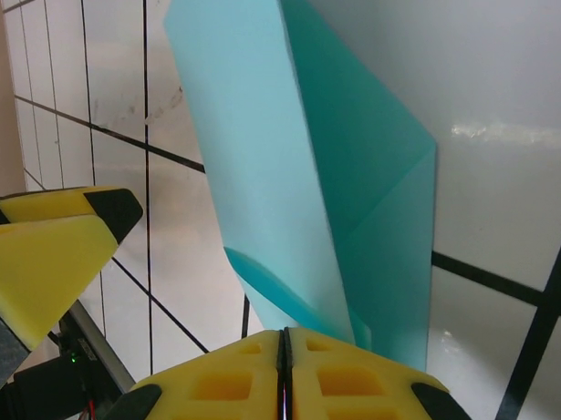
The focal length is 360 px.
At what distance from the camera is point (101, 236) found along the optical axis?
121 mm

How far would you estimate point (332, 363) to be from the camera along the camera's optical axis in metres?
0.07

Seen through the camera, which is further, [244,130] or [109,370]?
[109,370]

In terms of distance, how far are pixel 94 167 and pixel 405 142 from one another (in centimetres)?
26.4

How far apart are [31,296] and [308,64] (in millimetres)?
107

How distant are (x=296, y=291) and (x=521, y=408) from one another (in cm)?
6.1

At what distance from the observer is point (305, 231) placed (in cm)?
9.2

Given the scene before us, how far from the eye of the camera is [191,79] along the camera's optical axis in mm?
131

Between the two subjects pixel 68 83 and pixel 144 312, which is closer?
pixel 144 312

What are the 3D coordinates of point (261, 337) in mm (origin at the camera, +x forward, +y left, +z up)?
(82, 4, -29)

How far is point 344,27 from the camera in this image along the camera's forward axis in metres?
0.10

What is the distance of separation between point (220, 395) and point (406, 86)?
8.6 centimetres

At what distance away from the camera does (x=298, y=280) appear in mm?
101

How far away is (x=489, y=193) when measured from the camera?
84 millimetres

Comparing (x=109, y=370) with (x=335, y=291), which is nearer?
(x=335, y=291)

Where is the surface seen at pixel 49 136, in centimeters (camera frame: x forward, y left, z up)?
(37.6, 24.4, 7.8)

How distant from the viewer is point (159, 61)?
0.608 feet

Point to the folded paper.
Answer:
(296,174)
